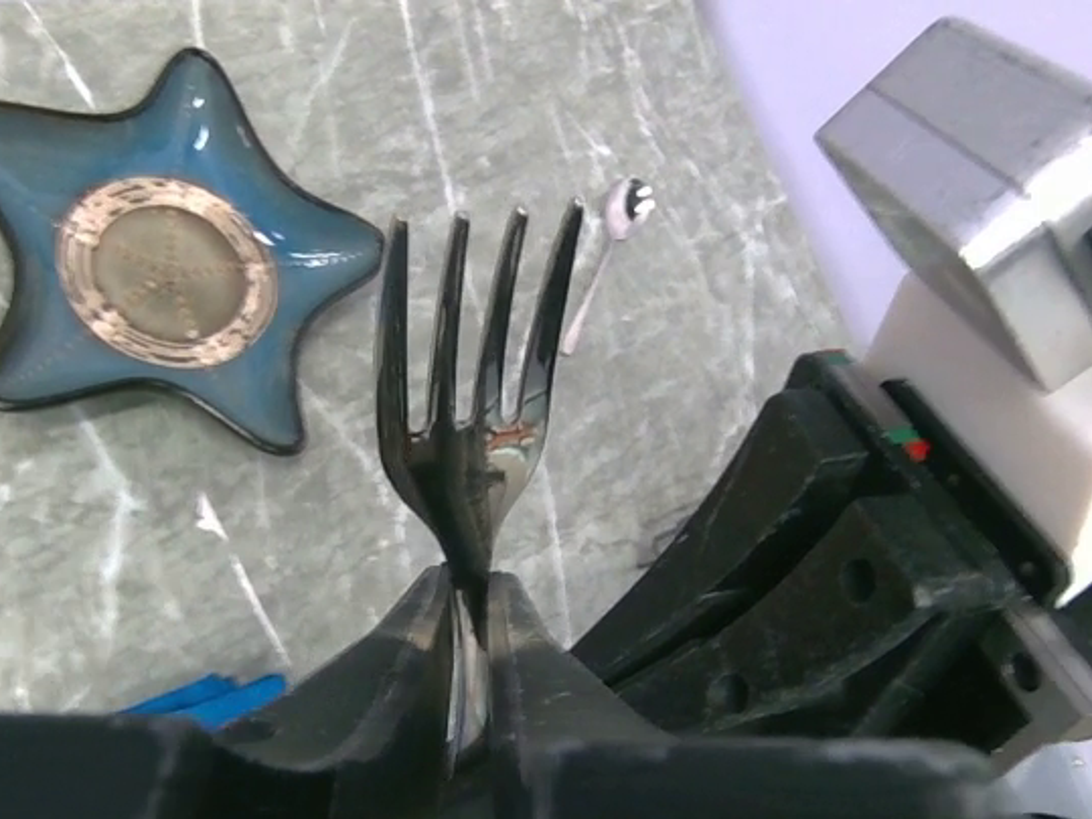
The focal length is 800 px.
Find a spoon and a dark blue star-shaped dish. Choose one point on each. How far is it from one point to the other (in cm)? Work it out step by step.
Spoon: pixel (616, 211), depth ≈ 59.4 cm
Dark blue star-shaped dish: pixel (150, 254), depth ≈ 40.6 cm
Offset across the image ≈ 28.1 cm
Depth offset = 59.4 - 40.6 = 18.8 cm
Straight-line distance = sqrt(offset across the image^2 + depth offset^2) = sqrt(28.1^2 + 18.8^2) = 33.8 cm
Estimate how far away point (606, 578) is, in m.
0.53
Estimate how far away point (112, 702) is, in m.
0.36
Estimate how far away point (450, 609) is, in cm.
12.3
